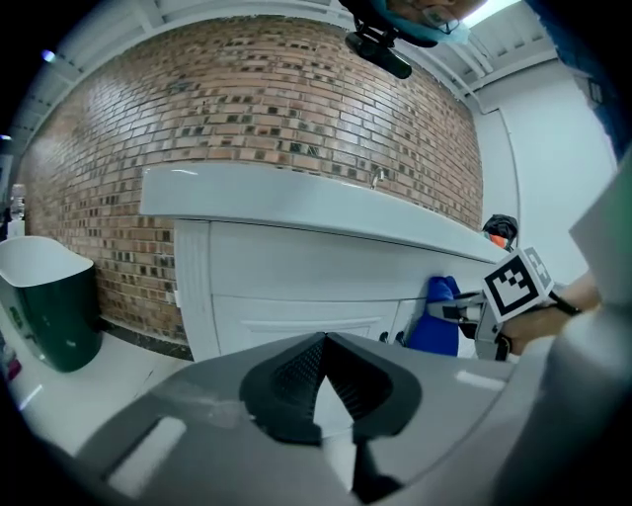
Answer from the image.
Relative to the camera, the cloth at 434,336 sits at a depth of 21.4 cm.
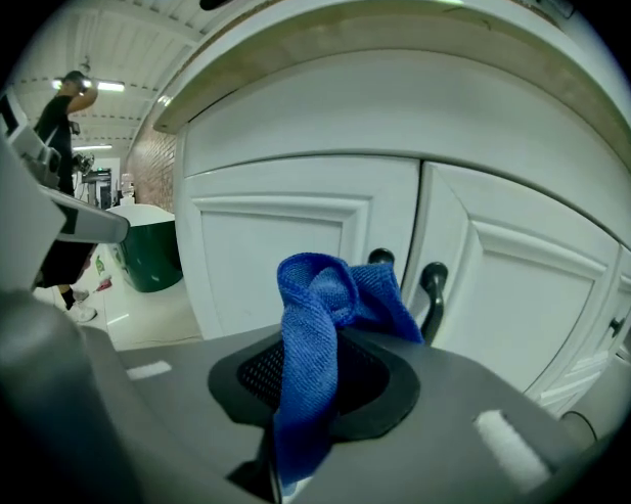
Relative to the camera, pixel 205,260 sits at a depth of 20.1 cm.
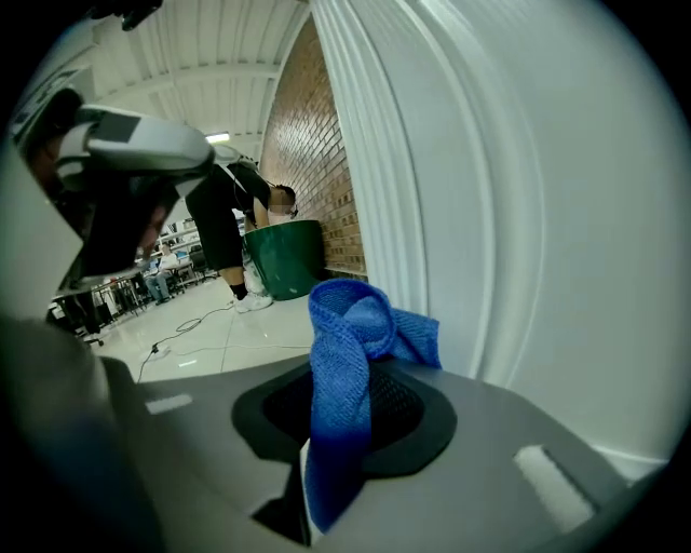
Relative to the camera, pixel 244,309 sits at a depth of 103.2 cm.
